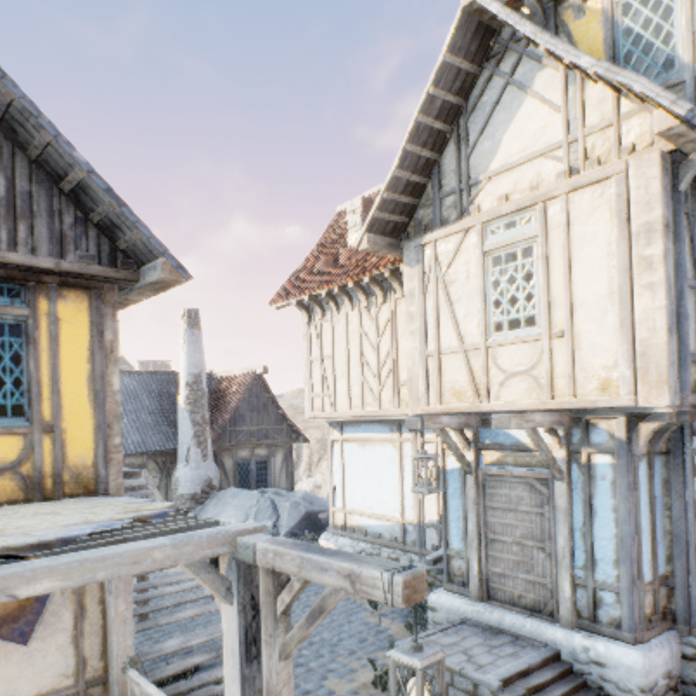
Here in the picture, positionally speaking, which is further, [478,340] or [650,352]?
[478,340]

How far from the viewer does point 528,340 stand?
27.2 feet

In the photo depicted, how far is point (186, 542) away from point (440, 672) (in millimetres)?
2150

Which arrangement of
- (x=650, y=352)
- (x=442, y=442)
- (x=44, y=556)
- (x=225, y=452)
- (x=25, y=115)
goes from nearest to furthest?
(x=44, y=556)
(x=25, y=115)
(x=650, y=352)
(x=442, y=442)
(x=225, y=452)

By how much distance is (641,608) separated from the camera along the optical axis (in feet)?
23.5

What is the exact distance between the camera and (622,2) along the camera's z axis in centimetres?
835

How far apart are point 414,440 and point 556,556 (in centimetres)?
450

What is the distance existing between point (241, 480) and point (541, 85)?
53.9 ft

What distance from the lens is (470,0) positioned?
870 centimetres

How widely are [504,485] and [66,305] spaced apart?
22.1 feet

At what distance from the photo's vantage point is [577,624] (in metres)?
7.56

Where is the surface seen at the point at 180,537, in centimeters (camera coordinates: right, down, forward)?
(-140, 159, 435)

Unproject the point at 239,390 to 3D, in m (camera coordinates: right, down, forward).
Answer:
(-4.26, 1.72, 21.06)

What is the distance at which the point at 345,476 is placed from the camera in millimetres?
13662

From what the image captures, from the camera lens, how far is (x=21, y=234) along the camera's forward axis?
6.34 m

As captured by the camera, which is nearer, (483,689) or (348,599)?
(483,689)

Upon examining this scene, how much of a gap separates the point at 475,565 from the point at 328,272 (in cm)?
745

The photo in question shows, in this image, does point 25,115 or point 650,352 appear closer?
point 25,115

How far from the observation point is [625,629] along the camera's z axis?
23.4 ft

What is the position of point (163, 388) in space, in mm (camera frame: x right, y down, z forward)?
(-7355, 1673, 21188)

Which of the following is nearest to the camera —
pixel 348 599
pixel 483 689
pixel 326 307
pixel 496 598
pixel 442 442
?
pixel 483 689

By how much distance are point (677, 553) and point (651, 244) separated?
13.2ft

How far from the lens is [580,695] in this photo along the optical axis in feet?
22.7
